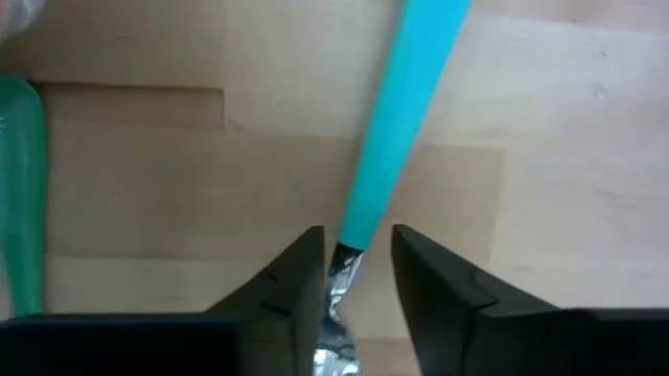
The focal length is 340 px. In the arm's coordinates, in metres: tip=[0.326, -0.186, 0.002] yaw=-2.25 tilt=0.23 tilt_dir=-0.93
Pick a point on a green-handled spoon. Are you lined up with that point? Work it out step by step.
Green-handled spoon: at (22, 118)
Going straight down, the gripper lands at: (366, 243)
Offset right in the image ≈ -0.105 m
Offset up in the image ≈ 0.039 m
Image right, in the arm's axes = (cos(yaw), sin(yaw)) = (cos(-2.25), sin(-2.25)) = (-0.628, -0.778)
Image up, in the arm's axes = (-sin(yaw), cos(yaw)) = (0.778, -0.628)
Move = offset right × image right + offset up × image up = -0.105 × (-0.628, -0.778) + 0.039 × (0.778, -0.628) = (0.096, 0.057) m
New position = tip + move = (0.326, -0.186) + (0.096, 0.057) = (0.422, -0.129) m
Distance to move = √(0.096² + 0.057²) = 0.112 m
Lined up (within 0.02 m)? 0.112 ≥ 0.02, so no
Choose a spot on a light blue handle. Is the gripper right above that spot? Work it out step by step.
Light blue handle: at (431, 20)
Going straight down, the gripper lands at: (366, 243)
Offset right in the image ≈ 0.018 m
Offset up in the image ≈ 0.067 m
Image right, in the arm's axes = (cos(yaw), sin(yaw)) = (cos(-2.25), sin(-2.25)) = (-0.628, -0.778)
Image up, in the arm's axes = (-sin(yaw), cos(yaw)) = (0.778, -0.628)
Move = offset right × image right + offset up × image up = 0.018 × (-0.628, -0.778) + 0.067 × (0.778, -0.628) = (0.041, -0.056) m
New position = tip + move = (0.326, -0.186) + (0.041, -0.056) = (0.367, -0.242) m
Distance to move = √(0.041² + (-0.056)²) = 0.069 m
Lined up (within 0.02 m)? 0.069 ≥ 0.02, so no
